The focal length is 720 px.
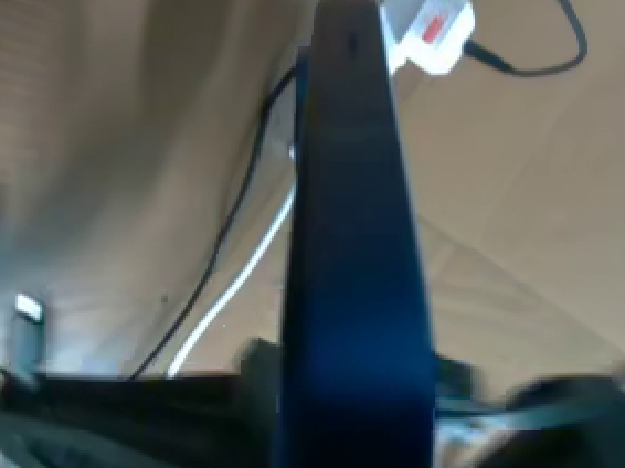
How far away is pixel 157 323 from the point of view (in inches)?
19.26

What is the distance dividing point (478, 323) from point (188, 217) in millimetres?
611

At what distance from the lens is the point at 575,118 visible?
0.90 meters

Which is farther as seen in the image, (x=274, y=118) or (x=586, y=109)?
(x=586, y=109)

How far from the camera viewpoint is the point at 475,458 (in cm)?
25.1

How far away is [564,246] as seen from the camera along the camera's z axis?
904mm

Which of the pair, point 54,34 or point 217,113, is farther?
point 217,113

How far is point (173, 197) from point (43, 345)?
94 mm

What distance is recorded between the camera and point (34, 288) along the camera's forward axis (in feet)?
0.91

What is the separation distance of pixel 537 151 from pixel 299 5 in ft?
2.06

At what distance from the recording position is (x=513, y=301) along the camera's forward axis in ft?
3.01

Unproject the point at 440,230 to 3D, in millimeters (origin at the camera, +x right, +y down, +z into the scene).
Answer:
(168, -4, 937)

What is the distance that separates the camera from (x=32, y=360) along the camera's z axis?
0.32 metres

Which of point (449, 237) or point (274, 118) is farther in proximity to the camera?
point (449, 237)

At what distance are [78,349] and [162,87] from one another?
0.16m

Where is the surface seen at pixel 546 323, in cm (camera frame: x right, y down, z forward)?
(30.1, 11.5, 91.0)

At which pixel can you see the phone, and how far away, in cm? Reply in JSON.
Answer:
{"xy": [352, 285], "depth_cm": 6.1}

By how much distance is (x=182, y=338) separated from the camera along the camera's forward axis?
569 millimetres
